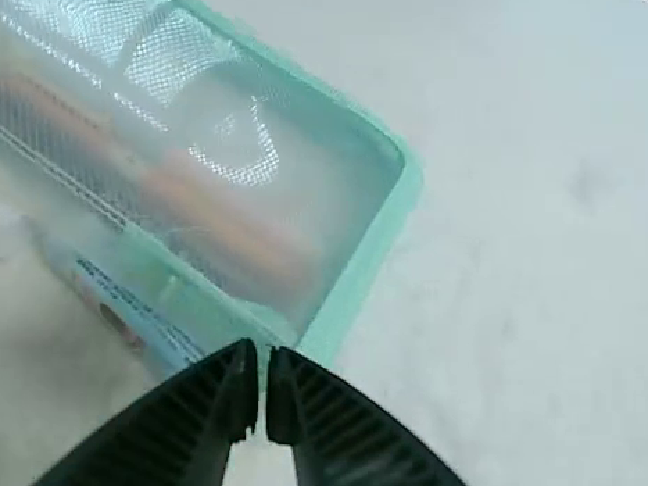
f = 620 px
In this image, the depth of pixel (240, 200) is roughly 214 mm.
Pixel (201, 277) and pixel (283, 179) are 58 mm apart.
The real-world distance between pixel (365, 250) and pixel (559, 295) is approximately 82 mm.
